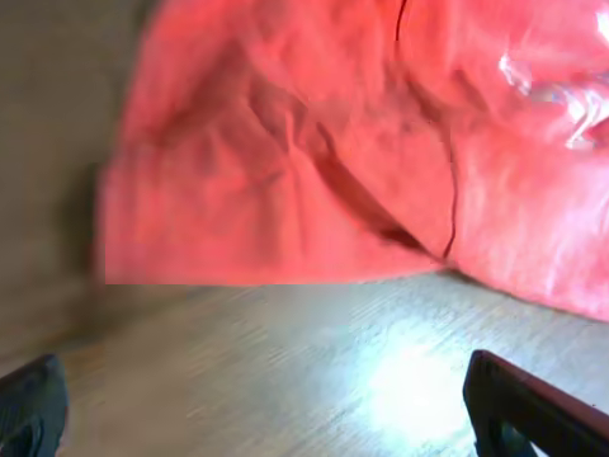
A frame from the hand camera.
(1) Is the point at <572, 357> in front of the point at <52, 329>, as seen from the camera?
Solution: No.
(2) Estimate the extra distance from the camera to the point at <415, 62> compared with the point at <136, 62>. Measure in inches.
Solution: From the viewpoint, the point at <415, 62> is farther than the point at <136, 62> by approximately 2.8 in.
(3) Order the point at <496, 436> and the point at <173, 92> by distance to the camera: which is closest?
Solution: Looking at the point at <496, 436> and the point at <173, 92>, what sits nearer the lens is the point at <496, 436>.
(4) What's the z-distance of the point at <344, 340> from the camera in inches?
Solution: The point at <344, 340> sits 7.1 in from the camera.
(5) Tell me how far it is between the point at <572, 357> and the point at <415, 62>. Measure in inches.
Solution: The segment joining the point at <572, 357> and the point at <415, 62> has a length of 7.5 in.
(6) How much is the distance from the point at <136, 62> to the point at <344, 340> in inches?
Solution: From the point at <136, 62> to the point at <344, 340> it is 5.7 in.
